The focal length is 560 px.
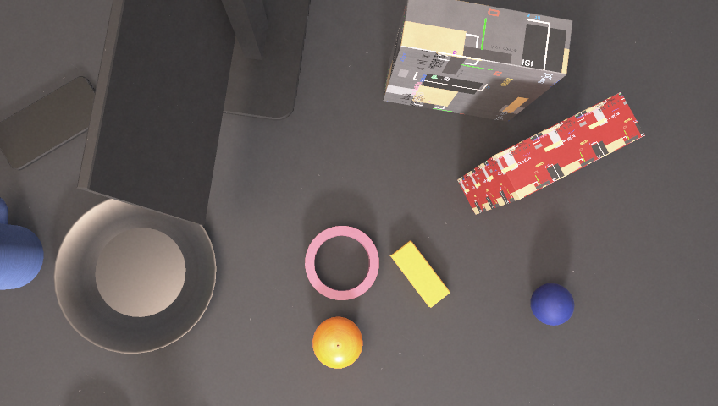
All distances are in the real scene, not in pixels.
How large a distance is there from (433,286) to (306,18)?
42.3cm

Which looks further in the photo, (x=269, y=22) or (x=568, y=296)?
(x=269, y=22)

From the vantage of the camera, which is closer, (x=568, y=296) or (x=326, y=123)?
(x=568, y=296)

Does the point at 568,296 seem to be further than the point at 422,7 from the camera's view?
Yes

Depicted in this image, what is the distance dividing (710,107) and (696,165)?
0.092 metres

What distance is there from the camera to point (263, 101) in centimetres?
79.4

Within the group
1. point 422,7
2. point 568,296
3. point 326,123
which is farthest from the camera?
point 326,123

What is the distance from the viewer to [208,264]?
0.755m

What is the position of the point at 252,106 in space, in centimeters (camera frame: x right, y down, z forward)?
(-15.0, -13.5, 79.2)

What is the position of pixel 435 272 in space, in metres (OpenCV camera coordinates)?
(0.105, 0.096, 0.772)

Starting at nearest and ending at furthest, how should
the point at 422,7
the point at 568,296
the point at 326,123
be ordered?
1. the point at 422,7
2. the point at 568,296
3. the point at 326,123

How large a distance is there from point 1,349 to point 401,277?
0.546 meters

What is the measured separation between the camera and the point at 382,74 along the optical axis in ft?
2.683

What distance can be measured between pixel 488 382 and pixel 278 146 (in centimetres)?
44.2

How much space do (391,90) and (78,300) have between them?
504 millimetres

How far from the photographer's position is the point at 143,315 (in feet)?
2.491

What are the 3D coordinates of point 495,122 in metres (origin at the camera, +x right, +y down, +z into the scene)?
(0.199, -0.118, 0.819)

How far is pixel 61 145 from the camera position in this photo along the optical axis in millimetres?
777

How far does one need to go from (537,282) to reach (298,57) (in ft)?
1.532

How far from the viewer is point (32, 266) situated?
74.1 cm

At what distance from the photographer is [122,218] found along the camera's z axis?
0.766 metres

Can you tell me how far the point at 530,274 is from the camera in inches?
31.38

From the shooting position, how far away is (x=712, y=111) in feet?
2.749
